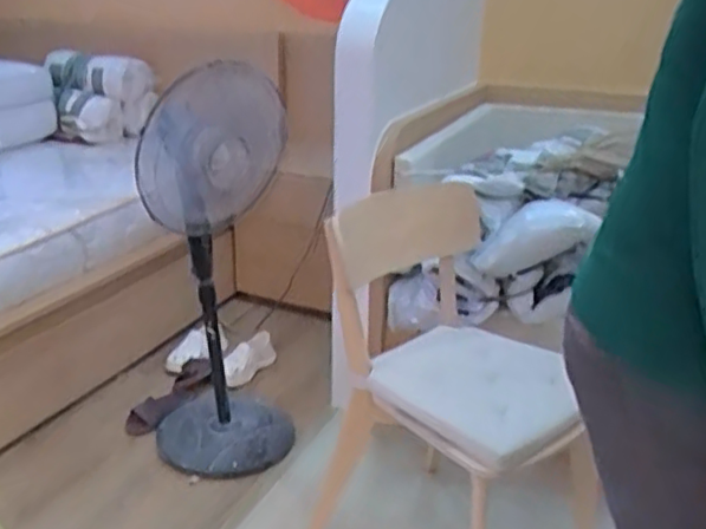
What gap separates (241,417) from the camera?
199.4cm

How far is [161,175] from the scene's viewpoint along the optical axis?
1.651m

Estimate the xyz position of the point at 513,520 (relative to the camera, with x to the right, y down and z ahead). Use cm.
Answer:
(35.5, 56.7, 169.9)

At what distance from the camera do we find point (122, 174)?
2.633m

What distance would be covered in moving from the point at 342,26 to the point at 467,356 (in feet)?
2.973

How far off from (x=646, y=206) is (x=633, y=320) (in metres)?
0.202

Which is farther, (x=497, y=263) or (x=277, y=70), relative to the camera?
(x=277, y=70)

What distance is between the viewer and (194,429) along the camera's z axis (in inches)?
78.46

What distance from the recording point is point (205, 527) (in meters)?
1.771

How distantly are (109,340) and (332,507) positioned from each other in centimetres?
86.4

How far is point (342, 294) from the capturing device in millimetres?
1436

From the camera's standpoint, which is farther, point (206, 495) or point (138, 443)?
point (138, 443)

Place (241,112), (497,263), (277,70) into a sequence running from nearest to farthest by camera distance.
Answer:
(241,112)
(497,263)
(277,70)

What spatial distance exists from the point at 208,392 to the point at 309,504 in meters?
0.492

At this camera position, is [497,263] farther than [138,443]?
No

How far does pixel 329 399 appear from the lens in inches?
87.94

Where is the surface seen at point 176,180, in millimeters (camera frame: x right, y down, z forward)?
(-387, -186, 1640)

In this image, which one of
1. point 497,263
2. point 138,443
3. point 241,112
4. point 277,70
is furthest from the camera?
point 277,70

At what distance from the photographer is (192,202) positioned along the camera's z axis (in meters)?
1.693

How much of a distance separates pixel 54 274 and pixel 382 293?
2.985 ft

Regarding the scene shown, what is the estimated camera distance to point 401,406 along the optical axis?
1.410 meters

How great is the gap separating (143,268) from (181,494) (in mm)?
646

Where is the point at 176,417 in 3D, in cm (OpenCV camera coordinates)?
(-47.9, 41.6, 202.7)
